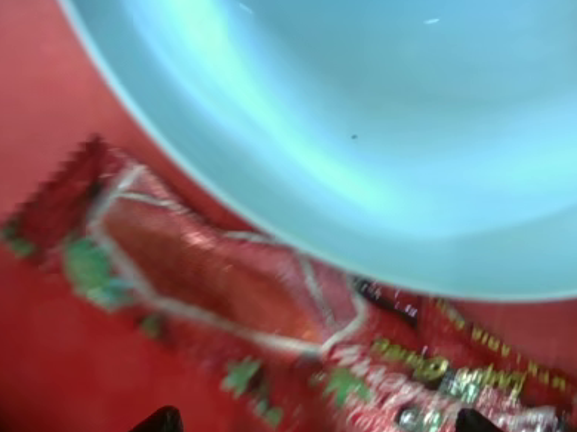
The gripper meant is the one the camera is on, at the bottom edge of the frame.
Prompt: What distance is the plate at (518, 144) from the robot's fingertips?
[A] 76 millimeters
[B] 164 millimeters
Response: [A] 76 millimeters

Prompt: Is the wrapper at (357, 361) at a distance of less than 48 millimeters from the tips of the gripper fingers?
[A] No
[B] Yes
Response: [B] Yes

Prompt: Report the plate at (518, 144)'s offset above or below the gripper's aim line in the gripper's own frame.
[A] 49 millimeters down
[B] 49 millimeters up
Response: [B] 49 millimeters up

